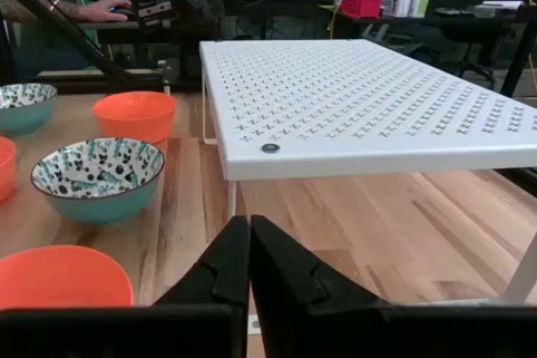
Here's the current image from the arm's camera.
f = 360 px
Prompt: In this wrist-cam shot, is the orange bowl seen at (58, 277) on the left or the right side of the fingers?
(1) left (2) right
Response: (1)

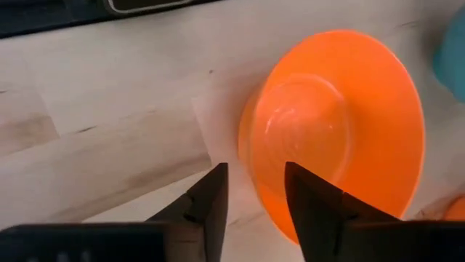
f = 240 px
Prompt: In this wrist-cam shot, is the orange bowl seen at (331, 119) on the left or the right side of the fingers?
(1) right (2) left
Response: (1)

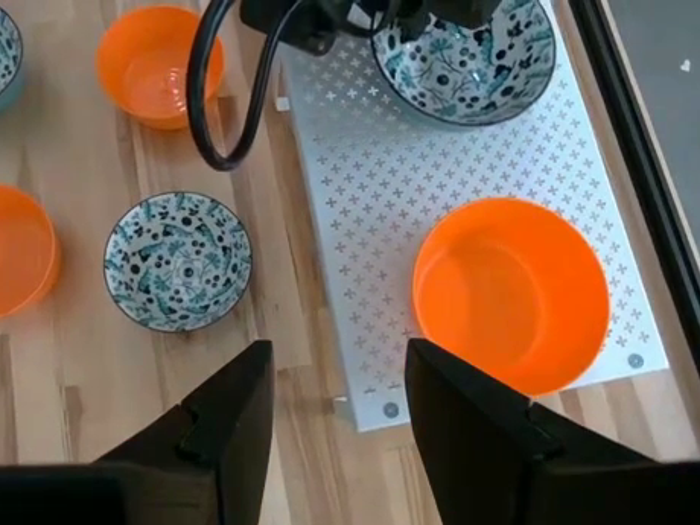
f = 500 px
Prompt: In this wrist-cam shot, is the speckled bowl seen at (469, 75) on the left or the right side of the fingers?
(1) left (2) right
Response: (2)

